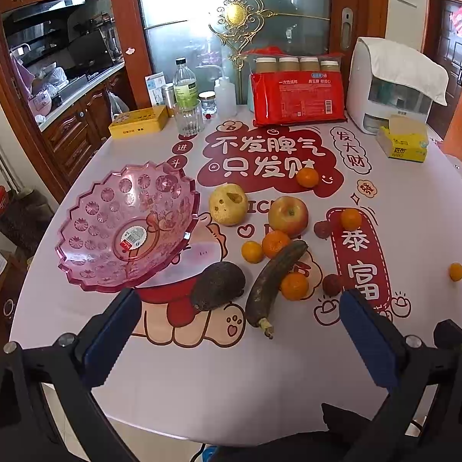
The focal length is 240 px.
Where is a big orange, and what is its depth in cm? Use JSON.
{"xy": [276, 239], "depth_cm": 35.1}
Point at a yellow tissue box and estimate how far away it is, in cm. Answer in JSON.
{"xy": [150, 119], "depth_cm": 62.6}
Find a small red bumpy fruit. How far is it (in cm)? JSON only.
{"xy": [331, 284], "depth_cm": 31.8}
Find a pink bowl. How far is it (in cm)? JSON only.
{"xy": [124, 230], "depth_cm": 42.0}
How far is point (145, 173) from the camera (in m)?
0.44
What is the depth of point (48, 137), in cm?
100.5
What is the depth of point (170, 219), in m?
0.42
